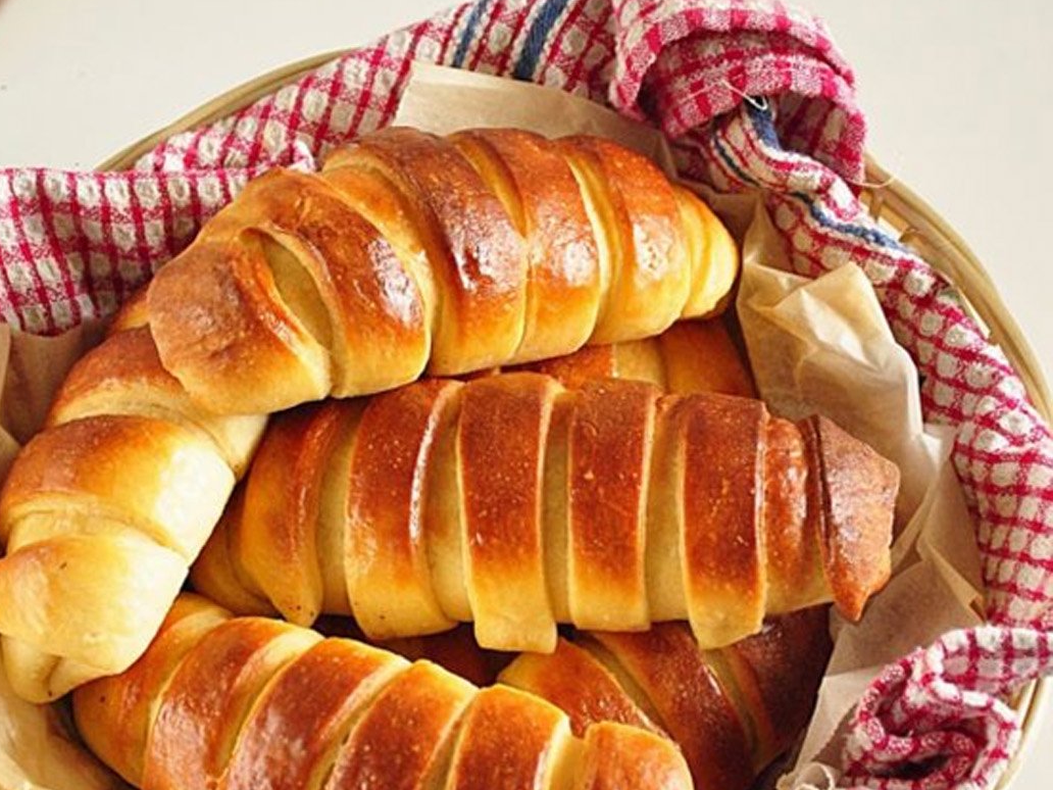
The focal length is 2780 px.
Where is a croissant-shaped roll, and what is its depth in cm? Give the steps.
Location: (552, 510)
Endpoints: (224, 521), (890, 510)
Size in the image = √((890 − 224)² + (521 − 510)²) = 666 px
Physical size ≈ 13.1 cm
Depth = focal length × physical size ÷ size in the image = 2780 × 13.1 ÷ 666 = 54.7 cm
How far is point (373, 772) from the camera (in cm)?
51.4
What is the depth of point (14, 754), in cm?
55.7
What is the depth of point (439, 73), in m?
0.613
